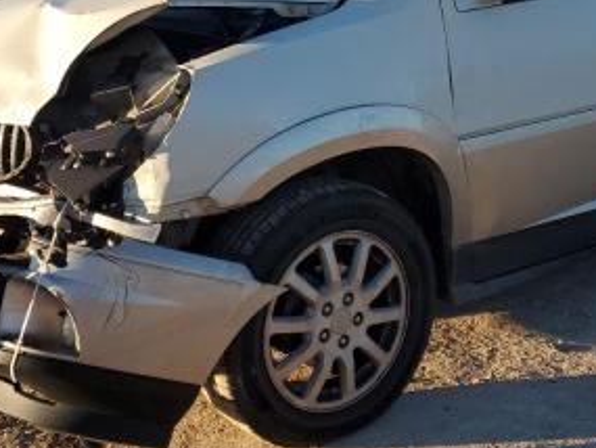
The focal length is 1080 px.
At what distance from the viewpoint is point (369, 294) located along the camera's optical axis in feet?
10.5

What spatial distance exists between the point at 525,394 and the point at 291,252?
3.45 ft

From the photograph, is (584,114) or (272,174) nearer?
(272,174)

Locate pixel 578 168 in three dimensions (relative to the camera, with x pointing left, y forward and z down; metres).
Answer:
(-0.97, 3.66, -0.19)

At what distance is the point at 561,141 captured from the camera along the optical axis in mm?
3569

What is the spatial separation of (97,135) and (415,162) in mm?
1065

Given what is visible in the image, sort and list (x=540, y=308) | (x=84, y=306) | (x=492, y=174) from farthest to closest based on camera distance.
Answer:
(x=540, y=308) > (x=492, y=174) > (x=84, y=306)

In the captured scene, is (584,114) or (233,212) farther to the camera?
(584,114)

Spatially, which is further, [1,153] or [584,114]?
[584,114]

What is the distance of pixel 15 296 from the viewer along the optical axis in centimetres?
276

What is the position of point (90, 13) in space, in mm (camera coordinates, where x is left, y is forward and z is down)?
(565, 2969, -576)

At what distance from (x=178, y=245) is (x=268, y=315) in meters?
0.32

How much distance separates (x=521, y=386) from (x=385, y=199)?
2.84ft

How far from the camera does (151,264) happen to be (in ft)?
8.97

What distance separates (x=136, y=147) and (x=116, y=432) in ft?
2.44

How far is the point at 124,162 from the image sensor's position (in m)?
2.80

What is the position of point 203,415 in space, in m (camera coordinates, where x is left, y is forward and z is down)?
(0.29, 3.51, 0.60)

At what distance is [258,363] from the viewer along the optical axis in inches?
119

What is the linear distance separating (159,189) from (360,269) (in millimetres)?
705

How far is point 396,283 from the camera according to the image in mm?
3283

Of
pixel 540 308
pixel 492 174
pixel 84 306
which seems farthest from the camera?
pixel 540 308

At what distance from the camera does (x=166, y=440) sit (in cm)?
296

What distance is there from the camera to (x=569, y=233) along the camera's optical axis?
3733 millimetres
